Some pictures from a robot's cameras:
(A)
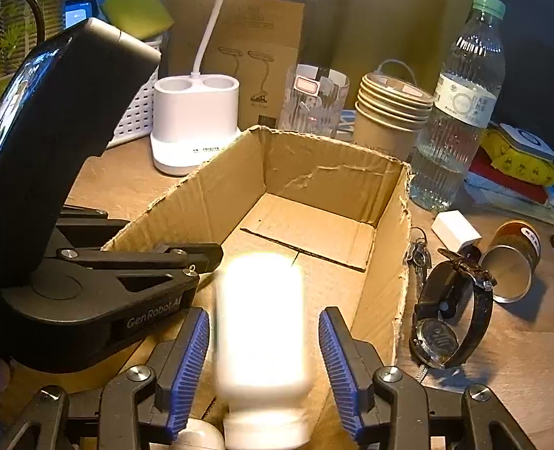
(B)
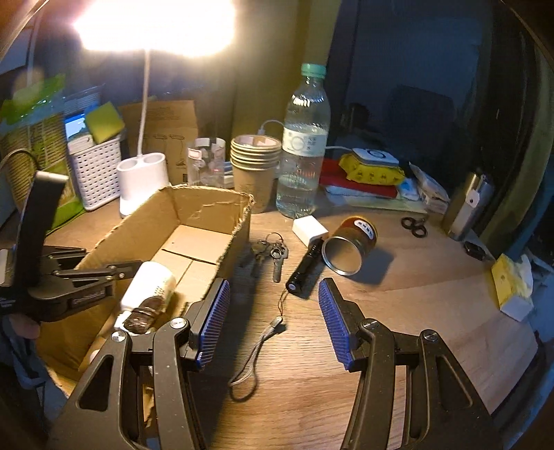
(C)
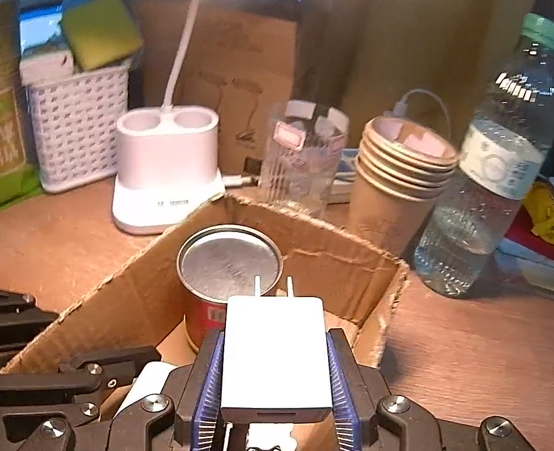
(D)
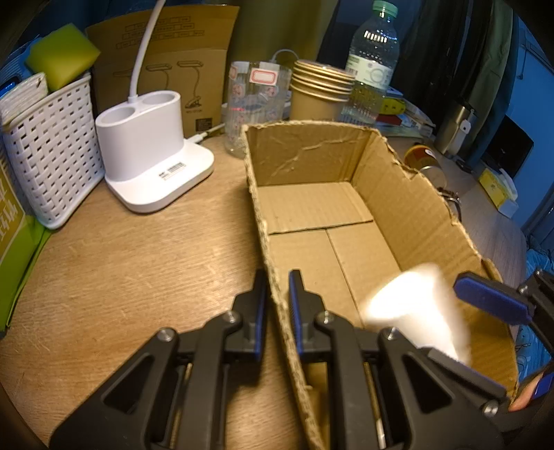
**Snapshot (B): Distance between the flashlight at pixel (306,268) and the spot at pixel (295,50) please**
about 15.8 inches

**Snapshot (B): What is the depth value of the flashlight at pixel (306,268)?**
about 9.4 inches

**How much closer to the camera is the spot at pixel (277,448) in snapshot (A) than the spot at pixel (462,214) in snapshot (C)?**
5.7 inches

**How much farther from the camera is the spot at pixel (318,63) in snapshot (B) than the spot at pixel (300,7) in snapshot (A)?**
3.0 inches

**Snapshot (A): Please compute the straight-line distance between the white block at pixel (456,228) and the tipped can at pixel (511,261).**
about 2.7 inches

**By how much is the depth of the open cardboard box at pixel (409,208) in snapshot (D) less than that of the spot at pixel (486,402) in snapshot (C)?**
1.9 inches

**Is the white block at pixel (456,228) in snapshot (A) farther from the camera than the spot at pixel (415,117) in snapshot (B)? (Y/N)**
N

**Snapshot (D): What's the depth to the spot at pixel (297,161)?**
about 7.3 inches

